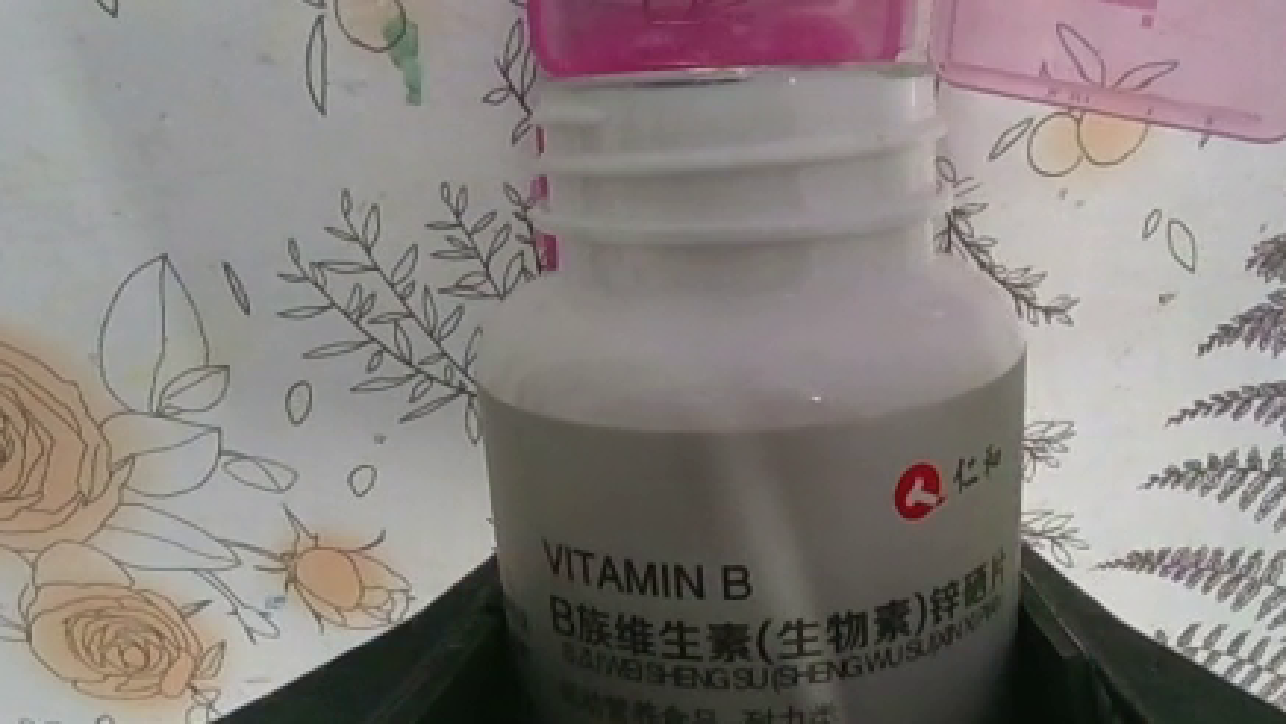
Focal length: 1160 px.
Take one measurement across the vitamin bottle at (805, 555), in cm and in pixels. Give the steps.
Actual size ≈ 4.5 cm
Edge pixels: (504, 574), (1015, 542)
Size in pixels = √((1015 - 504)² + (574 - 542)²) = 512 px
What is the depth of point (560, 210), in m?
0.094
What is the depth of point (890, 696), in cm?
9.6
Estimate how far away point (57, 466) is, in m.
0.165
